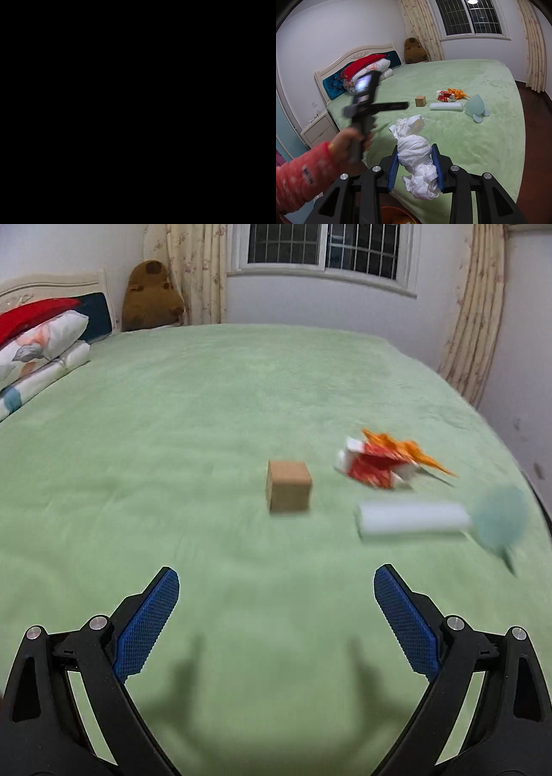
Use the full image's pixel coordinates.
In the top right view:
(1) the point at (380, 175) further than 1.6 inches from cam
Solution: yes
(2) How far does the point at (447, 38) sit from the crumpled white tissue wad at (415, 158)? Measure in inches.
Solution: 102.7
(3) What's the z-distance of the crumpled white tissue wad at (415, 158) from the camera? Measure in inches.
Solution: 3.2
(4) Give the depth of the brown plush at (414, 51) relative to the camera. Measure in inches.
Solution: 89.1
